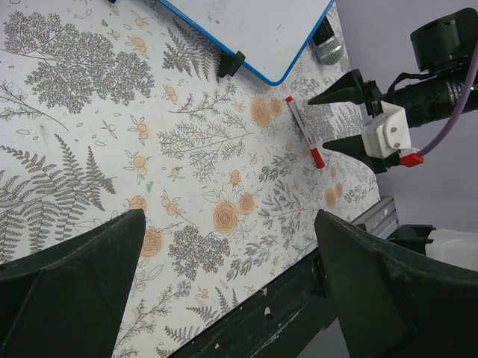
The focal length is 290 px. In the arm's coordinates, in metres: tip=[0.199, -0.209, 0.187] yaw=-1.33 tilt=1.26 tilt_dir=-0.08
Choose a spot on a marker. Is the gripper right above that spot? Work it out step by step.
Marker: at (319, 162)
Going straight down, the gripper lands at: (104, 232)
Error right in the picture: about 0.349 m
Error up in the picture: about 0.143 m
Picture right, in the arm's axes = (cos(yaw), sin(yaw)) = (cos(-1.33), sin(-1.33)) = (0.238, -0.971)
Picture up, in the arm's axes = (-sin(yaw), cos(yaw)) = (0.971, 0.238)
Move = error right * picture right + error up * picture up = 0.349 * (0.238, -0.971) + 0.143 * (0.971, 0.238) = (0.222, -0.305) m
New position = tip + move = (0.199, -0.209) + (0.222, -0.305) = (0.421, -0.514) m
Length of the move = sqrt(0.222^2 + (-0.305)^2) = 0.377 m
Lined up (within 0.02 m)? 0.377 >= 0.02, so no
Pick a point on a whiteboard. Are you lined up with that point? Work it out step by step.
Whiteboard: at (271, 31)
Going straight down, the gripper lands at: (104, 232)
Error right in the picture: about 0.157 m
Error up in the picture: about 0.268 m
Picture right, in the arm's axes = (cos(yaw), sin(yaw)) = (cos(-1.33), sin(-1.33)) = (0.238, -0.971)
Picture up, in the arm's axes = (-sin(yaw), cos(yaw)) = (0.971, 0.238)
Move = error right * picture right + error up * picture up = 0.157 * (0.238, -0.971) + 0.268 * (0.971, 0.238) = (0.298, -0.089) m
New position = tip + move = (0.199, -0.209) + (0.298, -0.089) = (0.497, -0.298) m
Length of the move = sqrt(0.298^2 + (-0.089)^2) = 0.311 m
Lined up (within 0.02 m)? 0.311 >= 0.02, so no
